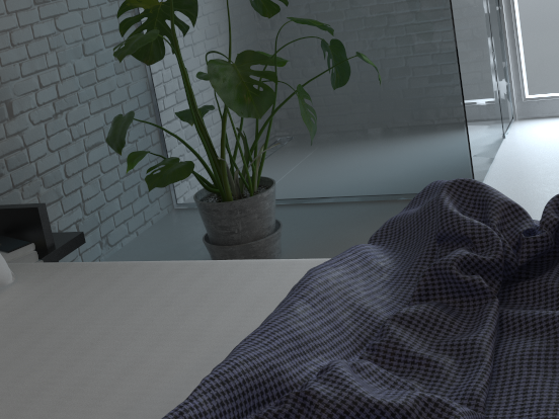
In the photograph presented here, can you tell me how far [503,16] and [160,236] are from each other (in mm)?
2080

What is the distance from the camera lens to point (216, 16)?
3.78 metres

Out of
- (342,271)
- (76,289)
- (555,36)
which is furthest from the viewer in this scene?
(555,36)

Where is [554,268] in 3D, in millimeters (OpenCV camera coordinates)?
(470, 100, 1546)

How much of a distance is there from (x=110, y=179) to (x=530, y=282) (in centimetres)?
247

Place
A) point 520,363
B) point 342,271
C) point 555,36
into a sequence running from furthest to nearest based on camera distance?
point 555,36
point 342,271
point 520,363

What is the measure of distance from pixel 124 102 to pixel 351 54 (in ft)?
3.29

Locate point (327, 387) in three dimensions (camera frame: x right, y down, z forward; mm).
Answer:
(63, 231, 1211)

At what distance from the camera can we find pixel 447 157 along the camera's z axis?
11.9 feet

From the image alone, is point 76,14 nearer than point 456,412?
No

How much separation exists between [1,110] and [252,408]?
222cm

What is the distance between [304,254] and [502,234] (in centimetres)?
179

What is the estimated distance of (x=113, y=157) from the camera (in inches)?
148

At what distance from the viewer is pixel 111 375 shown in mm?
1711

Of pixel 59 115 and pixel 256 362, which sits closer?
pixel 256 362

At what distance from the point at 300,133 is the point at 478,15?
969 mm

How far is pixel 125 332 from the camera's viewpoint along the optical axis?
6.19 ft

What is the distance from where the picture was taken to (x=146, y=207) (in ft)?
13.0

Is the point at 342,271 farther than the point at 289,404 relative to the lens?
Yes

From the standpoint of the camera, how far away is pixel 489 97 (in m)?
4.05

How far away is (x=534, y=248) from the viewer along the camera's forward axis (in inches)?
60.4

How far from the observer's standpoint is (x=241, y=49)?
3790 millimetres

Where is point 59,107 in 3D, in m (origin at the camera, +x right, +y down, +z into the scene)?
(-0.84, -0.39, 3.41)
